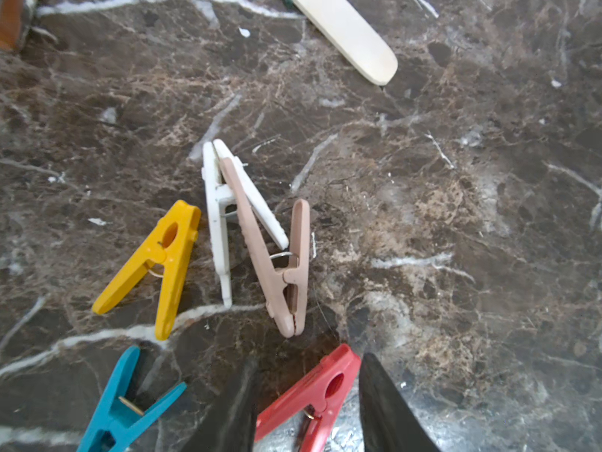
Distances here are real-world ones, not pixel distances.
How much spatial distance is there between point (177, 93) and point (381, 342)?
16.2cm

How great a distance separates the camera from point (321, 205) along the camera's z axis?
13.6cm

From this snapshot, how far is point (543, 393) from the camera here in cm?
13.5

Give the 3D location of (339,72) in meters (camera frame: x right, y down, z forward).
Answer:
(0.023, -0.085, 0.148)

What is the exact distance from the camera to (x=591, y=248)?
15.2 centimetres

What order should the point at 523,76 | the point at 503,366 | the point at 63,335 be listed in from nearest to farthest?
the point at 63,335
the point at 503,366
the point at 523,76

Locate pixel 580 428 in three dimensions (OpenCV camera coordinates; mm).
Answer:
(154, 104, 135)

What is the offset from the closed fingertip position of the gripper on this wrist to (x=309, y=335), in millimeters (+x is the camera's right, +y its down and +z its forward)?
(1, 1, 31)

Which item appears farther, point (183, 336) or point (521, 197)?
point (521, 197)

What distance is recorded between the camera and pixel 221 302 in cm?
12.4

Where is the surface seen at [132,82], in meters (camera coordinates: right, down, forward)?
(-0.087, -0.070, 0.133)

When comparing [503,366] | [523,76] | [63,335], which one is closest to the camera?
[63,335]

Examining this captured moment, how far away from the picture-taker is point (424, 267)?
5.41 inches

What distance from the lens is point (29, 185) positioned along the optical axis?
12.1cm

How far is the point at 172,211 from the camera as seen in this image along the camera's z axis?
11.5cm

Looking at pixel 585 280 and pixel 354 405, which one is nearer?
pixel 354 405

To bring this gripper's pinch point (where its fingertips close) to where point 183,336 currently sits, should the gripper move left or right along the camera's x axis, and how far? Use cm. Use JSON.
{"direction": "left", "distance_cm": 5.8}

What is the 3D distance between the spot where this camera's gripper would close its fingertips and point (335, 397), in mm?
30

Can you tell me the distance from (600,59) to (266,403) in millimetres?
304

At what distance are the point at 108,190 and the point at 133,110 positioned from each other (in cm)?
4.0

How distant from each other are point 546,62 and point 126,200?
0.274 m

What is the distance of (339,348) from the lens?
121 millimetres

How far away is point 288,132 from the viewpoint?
139 mm

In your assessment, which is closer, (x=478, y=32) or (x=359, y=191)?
(x=359, y=191)

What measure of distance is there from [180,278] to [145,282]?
0.019 metres

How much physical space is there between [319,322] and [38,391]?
0.123m

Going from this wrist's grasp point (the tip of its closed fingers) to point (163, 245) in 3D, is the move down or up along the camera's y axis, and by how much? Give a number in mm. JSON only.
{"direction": "up", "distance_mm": 42}
